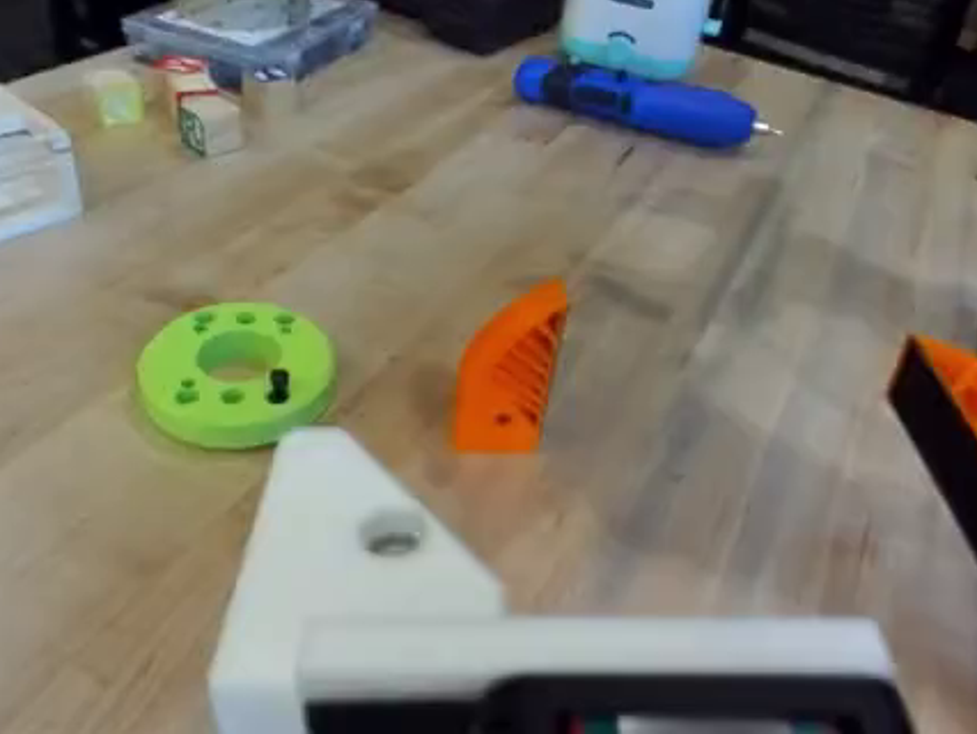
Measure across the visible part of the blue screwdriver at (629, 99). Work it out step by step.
Physical size: about 20.3 cm
Opposite edges: (517, 71), (753, 130)
Size in pixels = sqrt((753 - 517)^2 + (130 - 71)^2) = 243 px
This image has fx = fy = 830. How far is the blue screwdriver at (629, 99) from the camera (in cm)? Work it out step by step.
Distance from the camera = focal length * physical size / size in pixels = 830 * 20.3 / 243 = 69.3 cm
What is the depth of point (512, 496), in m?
0.372
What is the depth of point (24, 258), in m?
0.460
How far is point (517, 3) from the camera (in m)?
0.803
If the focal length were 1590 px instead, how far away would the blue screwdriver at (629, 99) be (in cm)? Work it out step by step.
Distance from the camera = focal length * physical size / size in pixels = 1590 * 20.3 / 243 = 132.8 cm
